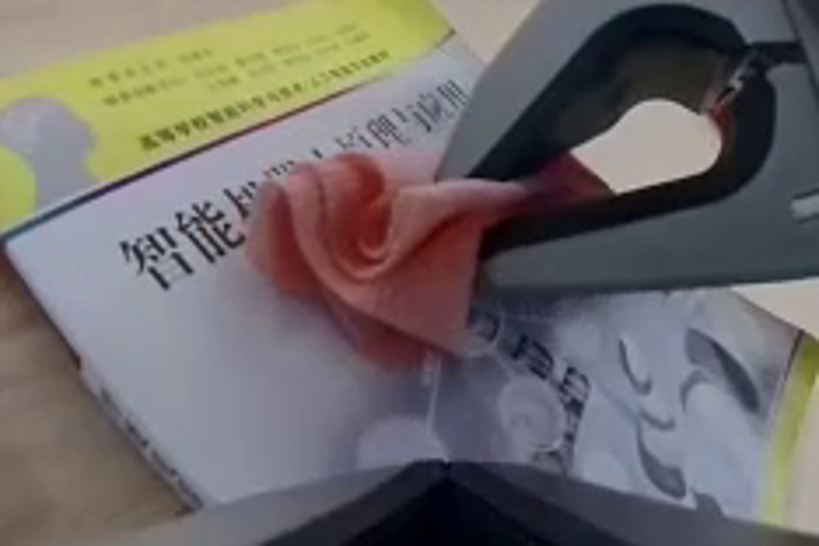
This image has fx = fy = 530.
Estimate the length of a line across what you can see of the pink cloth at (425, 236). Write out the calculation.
Actual span ≈ 5.2 cm
Opposite edges: (425, 155), (425, 355)
Span in pixels = 355 - 155 = 200 px
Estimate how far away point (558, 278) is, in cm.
13.0
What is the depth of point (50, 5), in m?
0.162
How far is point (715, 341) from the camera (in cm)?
19.1
